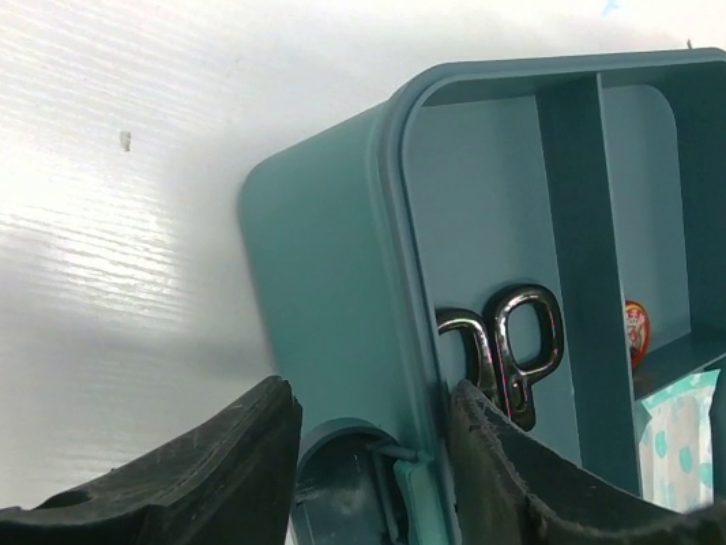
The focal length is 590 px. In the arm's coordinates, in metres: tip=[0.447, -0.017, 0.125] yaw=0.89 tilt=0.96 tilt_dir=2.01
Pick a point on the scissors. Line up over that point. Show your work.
Scissors: pixel (499, 375)
Spot straight below the gripper: (234, 344)
Offset right in the image ≈ 0.057 m
Offset up in the image ≈ -0.003 m
Image right, in the arm's axes = (cos(yaw), sin(yaw)) = (cos(0.89), sin(0.89)) = (0.629, 0.777)
Image up, in the arm's axes = (-sin(yaw), cos(yaw)) = (-0.777, 0.629)
Move = offset right × image right + offset up × image up = 0.057 × (0.629, 0.777) + (-0.003) × (-0.777, 0.629) = (0.038, 0.042) m
Goal = tip + move = (0.447, -0.017) + (0.038, 0.042) = (0.485, 0.025) m
Length of the move = √(0.038² + 0.042²) = 0.057 m
Lined up already (within 0.02 m)? 0.057 ≥ 0.02, so no
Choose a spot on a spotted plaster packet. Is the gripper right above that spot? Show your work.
Spotted plaster packet: pixel (672, 413)
Spot straight below the gripper: (234, 344)
Offset right in the image ≈ 0.146 m
Offset up in the image ≈ -0.025 m
Image right, in the arm's axes = (cos(yaw), sin(yaw)) = (cos(0.89), sin(0.89)) = (0.629, 0.777)
Image up, in the arm's axes = (-sin(yaw), cos(yaw)) = (-0.777, 0.629)
Move = offset right × image right + offset up × image up = 0.146 × (0.629, 0.777) + (-0.025) × (-0.777, 0.629) = (0.111, 0.098) m
Goal = tip + move = (0.447, -0.017) + (0.111, 0.098) = (0.558, 0.081) m
Length of the move = √(0.111² + 0.098²) = 0.148 m
Lined up (within 0.02 m)? 0.148 ≥ 0.02, so no
